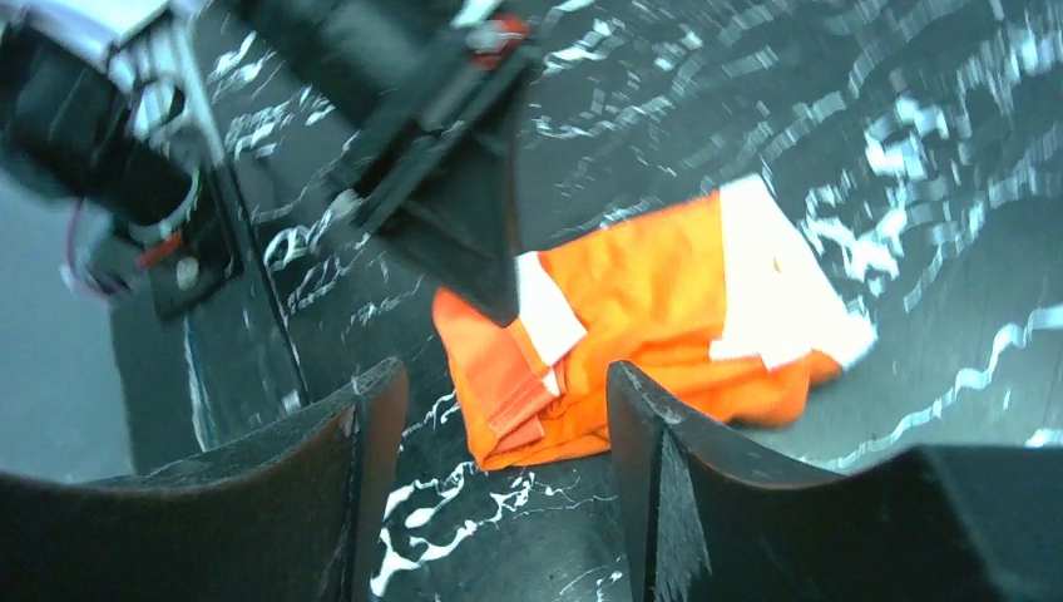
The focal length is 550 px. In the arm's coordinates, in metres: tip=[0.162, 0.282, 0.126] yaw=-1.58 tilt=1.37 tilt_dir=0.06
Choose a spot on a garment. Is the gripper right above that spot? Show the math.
Garment: at (688, 291)
Where the gripper would land: (590, 454)
Error right in the image: about 0.052 m
Error up in the image: about 0.056 m
Image right, in the arm's axes = (cos(yaw), sin(yaw)) = (cos(-1.58), sin(-1.58)) = (-0.009, -1.000)
Image up, in the arm's axes = (-sin(yaw), cos(yaw)) = (1.000, -0.009)
Move = error right * image right + error up * image up = 0.052 * (-0.009, -1.000) + 0.056 * (1.000, -0.009) = (0.056, -0.053) m
Target = tip + move = (0.162, 0.282) + (0.056, -0.053) = (0.218, 0.229) m
Length of the move = sqrt(0.056^2 + (-0.053)^2) = 0.077 m
Lined up (within 0.02 m)? 0.077 >= 0.02, so no
